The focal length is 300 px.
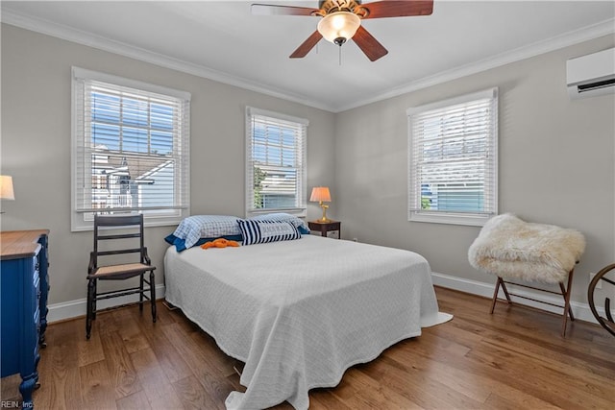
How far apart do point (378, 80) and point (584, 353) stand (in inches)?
134

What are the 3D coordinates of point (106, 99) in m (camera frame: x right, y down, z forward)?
(-1.99, -1.04, 2.94)

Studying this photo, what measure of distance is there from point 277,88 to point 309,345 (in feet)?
11.5

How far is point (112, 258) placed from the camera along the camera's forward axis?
302 cm

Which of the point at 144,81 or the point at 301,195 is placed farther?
the point at 301,195

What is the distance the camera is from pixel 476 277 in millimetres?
3457

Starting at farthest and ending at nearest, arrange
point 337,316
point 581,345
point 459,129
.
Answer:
1. point 459,129
2. point 581,345
3. point 337,316

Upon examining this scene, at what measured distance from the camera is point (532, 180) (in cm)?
305

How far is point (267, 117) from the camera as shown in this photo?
13.6ft

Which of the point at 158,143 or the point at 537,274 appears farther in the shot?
the point at 158,143

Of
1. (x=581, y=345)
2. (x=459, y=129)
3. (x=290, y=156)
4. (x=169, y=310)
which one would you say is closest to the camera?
(x=581, y=345)

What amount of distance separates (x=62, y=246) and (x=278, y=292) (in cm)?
233

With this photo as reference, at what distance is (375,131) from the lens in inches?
176

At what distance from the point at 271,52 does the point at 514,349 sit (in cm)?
343

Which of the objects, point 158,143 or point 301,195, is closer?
point 158,143

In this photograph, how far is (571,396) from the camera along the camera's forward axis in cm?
170

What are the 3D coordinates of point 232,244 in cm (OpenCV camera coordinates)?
(-75, 39, 297)

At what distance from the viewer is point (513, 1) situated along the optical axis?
2332 millimetres

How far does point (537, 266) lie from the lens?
248 centimetres

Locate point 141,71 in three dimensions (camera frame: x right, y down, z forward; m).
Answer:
(-1.75, -1.41, 3.14)

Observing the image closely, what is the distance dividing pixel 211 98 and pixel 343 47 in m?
1.67

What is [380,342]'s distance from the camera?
212cm

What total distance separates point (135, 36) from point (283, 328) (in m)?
2.98
